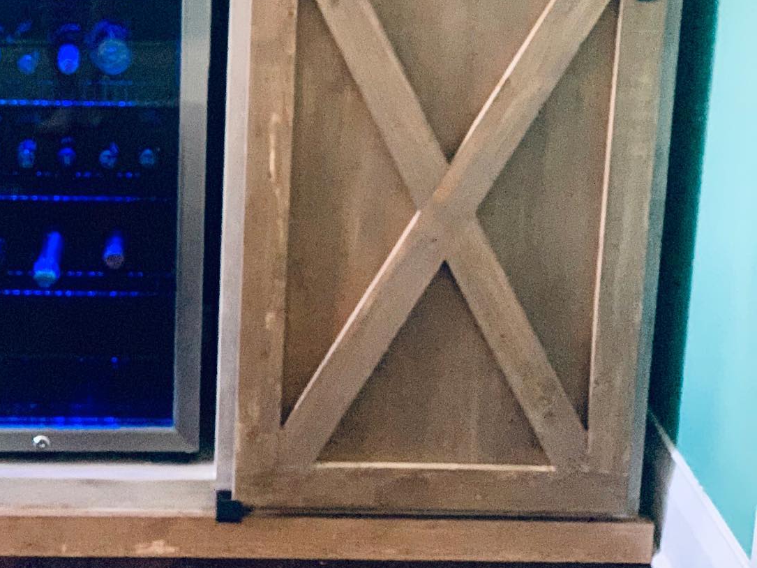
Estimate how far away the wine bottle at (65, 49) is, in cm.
238.1
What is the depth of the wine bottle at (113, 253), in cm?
245.3
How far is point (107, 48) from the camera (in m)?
2.38
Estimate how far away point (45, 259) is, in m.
2.47
